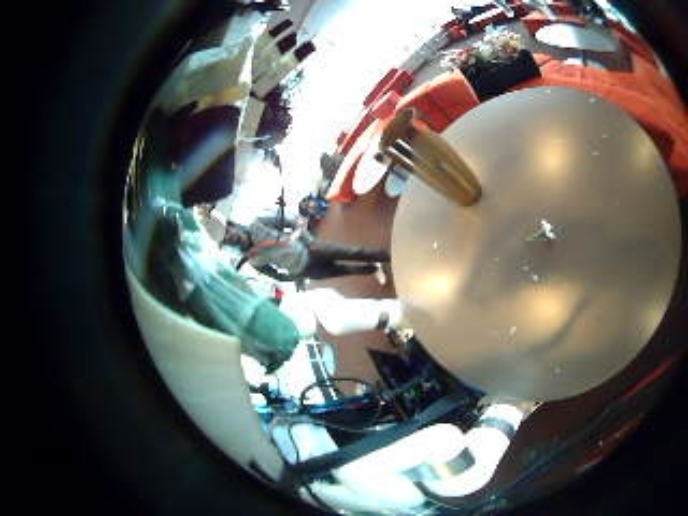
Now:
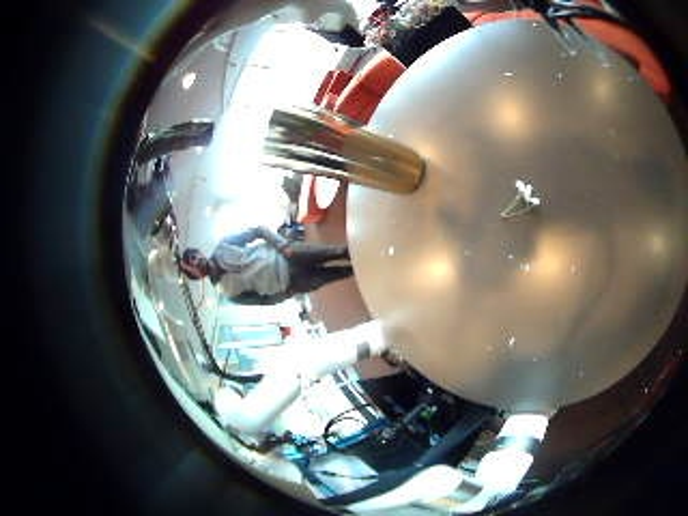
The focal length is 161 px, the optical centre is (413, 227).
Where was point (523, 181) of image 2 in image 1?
[546, 221]
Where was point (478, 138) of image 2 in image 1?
[524, 183]
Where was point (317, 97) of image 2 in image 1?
[376, 89]
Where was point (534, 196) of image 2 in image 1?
[551, 233]
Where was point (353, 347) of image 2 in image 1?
[375, 314]
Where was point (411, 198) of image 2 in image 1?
[463, 210]
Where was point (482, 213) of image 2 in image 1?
[514, 235]
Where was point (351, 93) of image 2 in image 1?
[416, 99]
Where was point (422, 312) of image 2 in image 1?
[446, 298]
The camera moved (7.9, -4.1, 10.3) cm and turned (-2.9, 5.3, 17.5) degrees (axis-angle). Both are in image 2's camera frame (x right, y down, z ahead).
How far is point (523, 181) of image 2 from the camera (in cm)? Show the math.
Match in image 1: (546, 221)
Lens distortion: too large to triangulate
Depth by eye ≈ 19.7 cm
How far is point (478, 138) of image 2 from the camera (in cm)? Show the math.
Match in image 1: (524, 183)
Lens distortion: too large to triangulate
Depth by eye ≈ 24.4 cm
